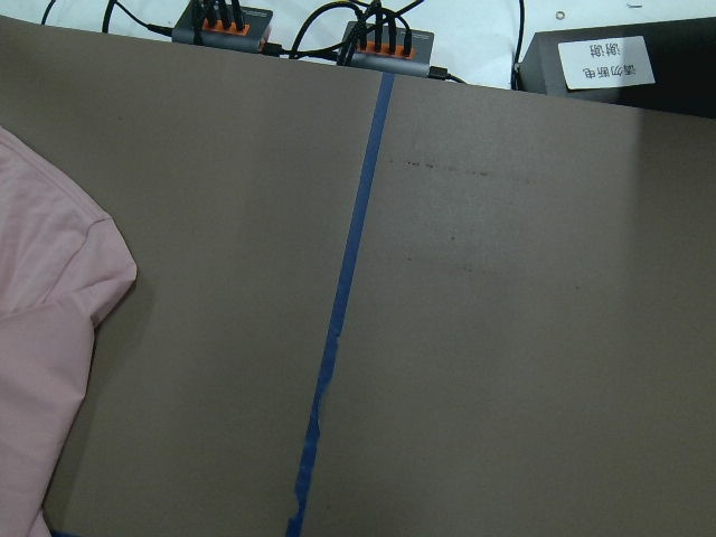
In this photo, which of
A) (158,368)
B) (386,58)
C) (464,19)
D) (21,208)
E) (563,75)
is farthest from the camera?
(464,19)

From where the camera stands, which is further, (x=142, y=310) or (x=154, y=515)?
(x=142, y=310)

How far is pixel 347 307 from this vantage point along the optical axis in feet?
1.292

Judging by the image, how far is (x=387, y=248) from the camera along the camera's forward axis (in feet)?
1.323

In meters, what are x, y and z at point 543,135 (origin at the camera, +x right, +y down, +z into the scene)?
(0.149, -0.107, 0.421)

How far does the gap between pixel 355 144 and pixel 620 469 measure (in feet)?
1.022

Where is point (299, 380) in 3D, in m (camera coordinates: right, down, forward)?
(-0.044, 0.084, 0.382)

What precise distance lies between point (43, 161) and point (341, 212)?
252 mm

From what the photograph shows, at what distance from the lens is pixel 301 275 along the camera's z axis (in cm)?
40.1

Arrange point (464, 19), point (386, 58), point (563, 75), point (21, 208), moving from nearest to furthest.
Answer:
point (21, 208) → point (563, 75) → point (386, 58) → point (464, 19)

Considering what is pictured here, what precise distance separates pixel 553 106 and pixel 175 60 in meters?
0.323

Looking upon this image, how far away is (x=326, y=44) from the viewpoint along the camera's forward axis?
1.814 ft

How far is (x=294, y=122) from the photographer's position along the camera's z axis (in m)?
0.431

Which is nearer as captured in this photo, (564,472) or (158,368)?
(564,472)

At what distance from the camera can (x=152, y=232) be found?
414 millimetres

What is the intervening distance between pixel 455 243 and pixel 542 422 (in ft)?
0.475

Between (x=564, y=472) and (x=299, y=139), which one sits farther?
(x=299, y=139)

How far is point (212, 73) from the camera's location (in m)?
0.443

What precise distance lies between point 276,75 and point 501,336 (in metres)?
0.283

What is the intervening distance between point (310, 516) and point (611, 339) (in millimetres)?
252

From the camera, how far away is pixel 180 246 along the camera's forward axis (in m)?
0.410

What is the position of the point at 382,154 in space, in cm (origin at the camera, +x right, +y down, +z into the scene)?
(1.8, -9.1, 42.2)

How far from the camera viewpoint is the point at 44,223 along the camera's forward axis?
417 millimetres
